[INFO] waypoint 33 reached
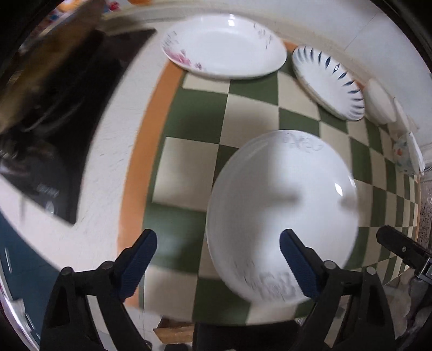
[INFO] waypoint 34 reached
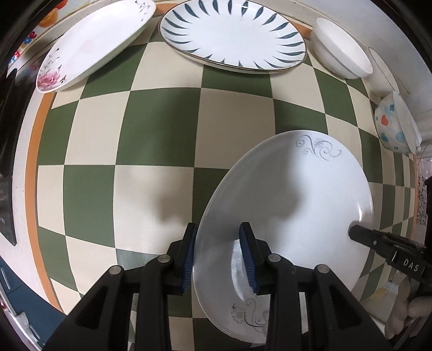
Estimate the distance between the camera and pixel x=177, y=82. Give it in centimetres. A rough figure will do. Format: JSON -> {"answer_cm": 11}
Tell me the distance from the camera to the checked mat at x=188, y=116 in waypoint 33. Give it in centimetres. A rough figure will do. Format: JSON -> {"answer_cm": 16}
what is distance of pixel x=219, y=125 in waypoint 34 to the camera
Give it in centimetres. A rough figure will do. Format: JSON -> {"answer_cm": 11}
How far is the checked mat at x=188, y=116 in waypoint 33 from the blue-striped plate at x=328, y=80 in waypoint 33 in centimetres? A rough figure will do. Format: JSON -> {"answer_cm": 24}
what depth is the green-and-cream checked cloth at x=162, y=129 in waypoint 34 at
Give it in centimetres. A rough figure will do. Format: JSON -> {"answer_cm": 11}
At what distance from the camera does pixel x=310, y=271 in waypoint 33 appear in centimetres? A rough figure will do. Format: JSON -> {"answer_cm": 6}
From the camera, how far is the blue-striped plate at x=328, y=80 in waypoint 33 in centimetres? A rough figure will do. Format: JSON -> {"answer_cm": 19}
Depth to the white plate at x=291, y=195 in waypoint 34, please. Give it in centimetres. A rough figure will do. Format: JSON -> {"answer_cm": 13}
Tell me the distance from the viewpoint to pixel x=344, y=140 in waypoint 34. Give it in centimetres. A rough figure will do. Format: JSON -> {"answer_cm": 13}
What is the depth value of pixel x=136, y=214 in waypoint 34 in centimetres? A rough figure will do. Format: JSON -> {"answer_cm": 11}
